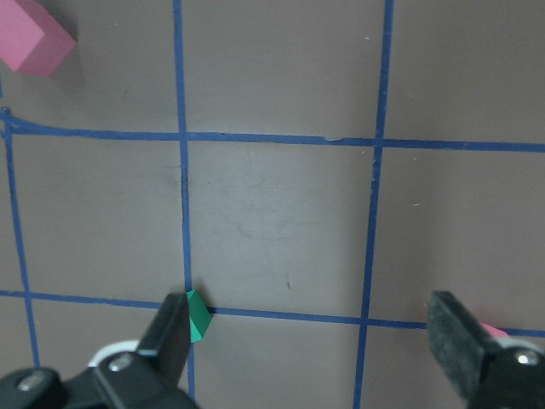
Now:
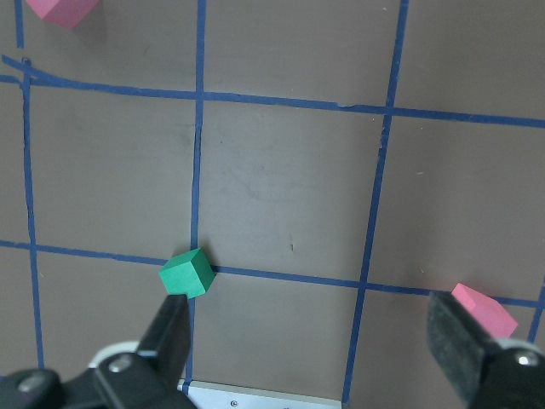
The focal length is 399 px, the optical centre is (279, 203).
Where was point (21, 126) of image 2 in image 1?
[6, 176]
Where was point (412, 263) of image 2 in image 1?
[414, 297]
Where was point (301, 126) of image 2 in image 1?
[289, 162]
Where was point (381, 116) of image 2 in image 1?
[372, 148]
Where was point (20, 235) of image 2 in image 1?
[13, 283]
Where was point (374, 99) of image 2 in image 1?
[362, 131]
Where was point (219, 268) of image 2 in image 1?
[215, 310]
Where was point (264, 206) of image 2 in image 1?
[256, 245]
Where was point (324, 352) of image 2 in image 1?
[328, 389]
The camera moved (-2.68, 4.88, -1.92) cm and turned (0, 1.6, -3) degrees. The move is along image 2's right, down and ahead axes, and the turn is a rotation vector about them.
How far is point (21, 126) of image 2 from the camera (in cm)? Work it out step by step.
In image 1: (6, 176)
Lens distortion: small
Corrected for the turn = (6, 176) rotated by (0, -1.6, 3) degrees = (-9, 161)
Disparity in y = 161 - 126 = 35 px
Pixels from centre = 161 - 203 = -42 px
Depth = (focal length × move down - pixels from centre × move ahead) / disparity = (399 × 4.88 - (-42) × (-1.92)) / 35 = (1947.12 - 80.64) / 35 = 1866.48 / 35 = 53.3 cm
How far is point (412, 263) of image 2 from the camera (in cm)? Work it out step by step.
In image 1: (414, 297)
Lens distortion: small
Corrected for the turn = (414, 297) rotated by (0, -1.6, 3) degrees = (397, 303)
Disparity in y = 303 - 263 = 40 px
Pixels from centre = 303 - 203 = 100 px
Depth = (focal length × move down - pixels from centre × move ahead) / disparity = (399 × 4.88 - 100 × (-1.92)) / 40 = (1947.12 - (-192)) / 40 = 2139.12 / 40 = 53.5 cm
